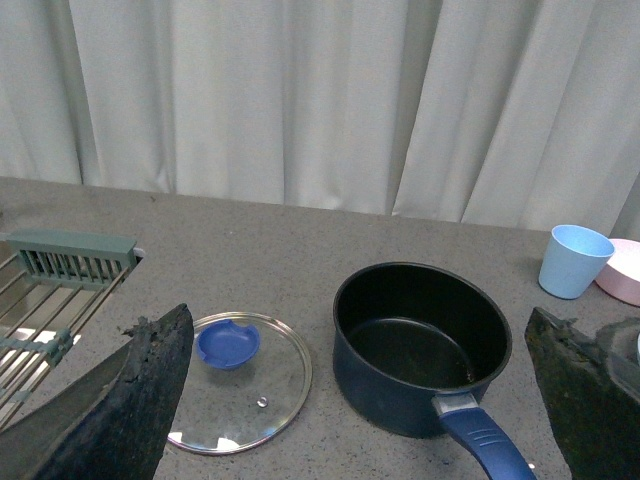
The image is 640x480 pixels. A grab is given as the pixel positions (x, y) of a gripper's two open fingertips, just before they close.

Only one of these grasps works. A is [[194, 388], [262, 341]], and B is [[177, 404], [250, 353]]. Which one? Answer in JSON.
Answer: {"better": "A", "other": "finger_hits_object"}

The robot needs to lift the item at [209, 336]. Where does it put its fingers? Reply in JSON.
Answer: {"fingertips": [[193, 368], [271, 356]]}

